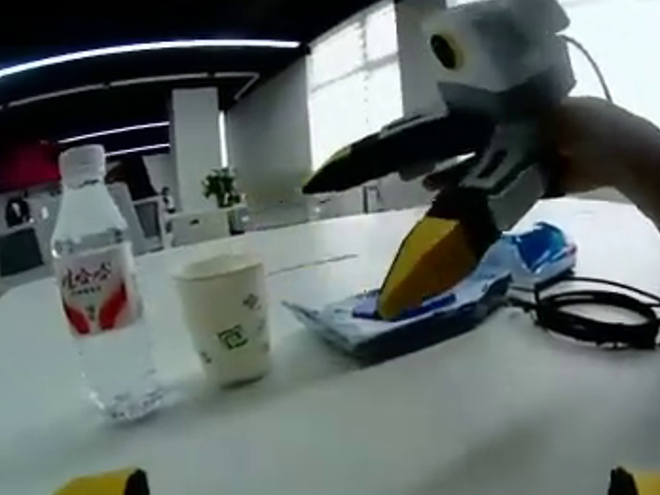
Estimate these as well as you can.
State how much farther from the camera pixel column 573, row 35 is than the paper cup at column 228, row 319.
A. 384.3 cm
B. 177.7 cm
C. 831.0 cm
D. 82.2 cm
B. 177.7 cm
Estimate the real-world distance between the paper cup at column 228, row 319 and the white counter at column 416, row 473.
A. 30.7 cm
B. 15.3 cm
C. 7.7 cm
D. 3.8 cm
B. 15.3 cm
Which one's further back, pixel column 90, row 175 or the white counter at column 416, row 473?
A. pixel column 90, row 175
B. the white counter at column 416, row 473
A. pixel column 90, row 175
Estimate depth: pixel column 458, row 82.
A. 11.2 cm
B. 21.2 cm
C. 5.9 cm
B. 21.2 cm
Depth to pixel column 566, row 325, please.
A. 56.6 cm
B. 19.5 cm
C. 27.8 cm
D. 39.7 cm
C. 27.8 cm
